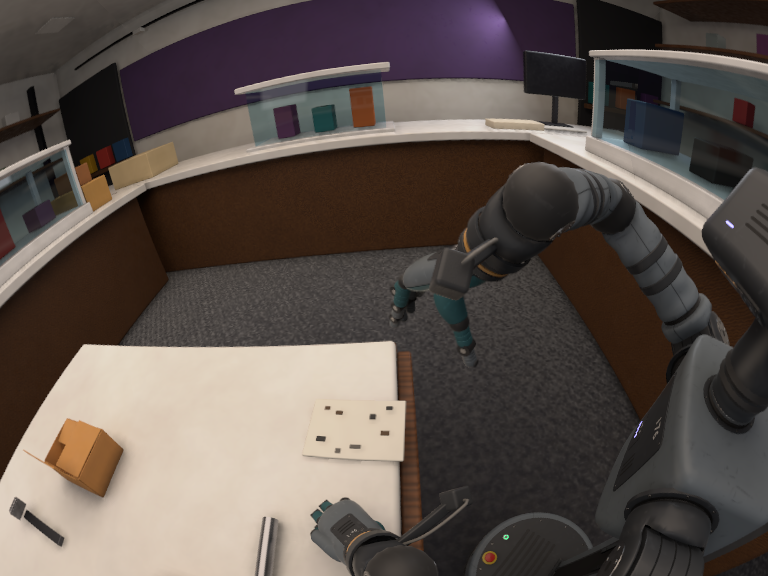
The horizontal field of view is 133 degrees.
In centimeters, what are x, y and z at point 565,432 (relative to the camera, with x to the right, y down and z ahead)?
(86.3, 68.7, 130.0)

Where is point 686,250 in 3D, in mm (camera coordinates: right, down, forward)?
(1221, -151, 928)

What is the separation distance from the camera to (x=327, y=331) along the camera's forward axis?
6.825 feet

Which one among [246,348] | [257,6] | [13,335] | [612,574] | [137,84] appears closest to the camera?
[612,574]

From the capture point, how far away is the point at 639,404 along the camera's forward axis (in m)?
1.243

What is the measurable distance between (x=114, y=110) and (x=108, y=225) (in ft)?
8.564

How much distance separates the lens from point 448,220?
2712 millimetres

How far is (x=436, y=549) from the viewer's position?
96.6 centimetres

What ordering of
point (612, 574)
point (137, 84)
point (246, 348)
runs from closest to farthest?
point (612, 574), point (246, 348), point (137, 84)

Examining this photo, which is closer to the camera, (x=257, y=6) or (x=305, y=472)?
(x=305, y=472)

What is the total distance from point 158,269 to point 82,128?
3.217 meters

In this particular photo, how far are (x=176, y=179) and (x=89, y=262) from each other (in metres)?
1.042

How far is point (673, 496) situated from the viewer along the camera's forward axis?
6.57 inches

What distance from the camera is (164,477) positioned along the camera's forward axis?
46.7 cm

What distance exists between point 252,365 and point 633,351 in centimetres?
170.6

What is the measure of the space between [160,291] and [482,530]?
322.7 cm

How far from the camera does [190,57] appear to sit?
278.7cm

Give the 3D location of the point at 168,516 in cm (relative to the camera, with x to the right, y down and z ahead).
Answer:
(-38.7, 41.0, 40.1)

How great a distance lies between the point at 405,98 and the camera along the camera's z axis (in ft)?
10.750

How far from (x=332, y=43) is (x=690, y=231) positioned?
3.593m

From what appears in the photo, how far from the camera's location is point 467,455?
1299 mm

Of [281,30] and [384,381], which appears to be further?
[281,30]

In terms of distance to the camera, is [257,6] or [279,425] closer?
[279,425]
